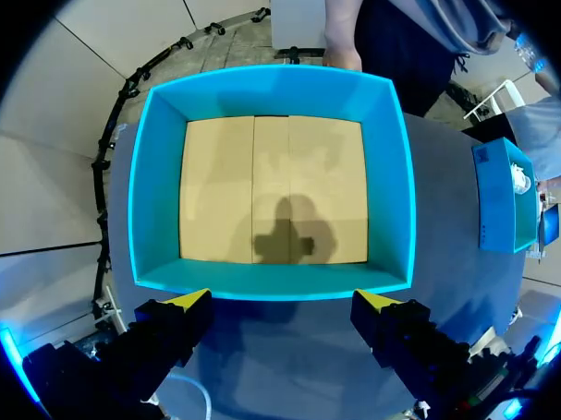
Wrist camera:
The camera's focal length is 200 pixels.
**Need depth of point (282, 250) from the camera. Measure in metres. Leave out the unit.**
0.338

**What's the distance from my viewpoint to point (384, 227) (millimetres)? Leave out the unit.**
275

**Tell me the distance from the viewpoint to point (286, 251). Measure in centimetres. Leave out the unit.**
33.7

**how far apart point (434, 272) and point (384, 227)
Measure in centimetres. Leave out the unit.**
23.7

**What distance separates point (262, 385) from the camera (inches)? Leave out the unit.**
12.8

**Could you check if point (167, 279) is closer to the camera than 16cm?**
No

